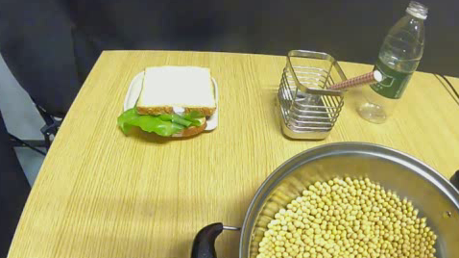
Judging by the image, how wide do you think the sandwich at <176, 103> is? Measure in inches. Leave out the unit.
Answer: 4.3
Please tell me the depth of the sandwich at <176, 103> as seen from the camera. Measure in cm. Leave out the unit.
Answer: 40.5
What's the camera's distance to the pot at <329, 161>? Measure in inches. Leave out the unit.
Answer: 12.6
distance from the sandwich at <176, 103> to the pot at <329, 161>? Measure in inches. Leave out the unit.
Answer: 8.3
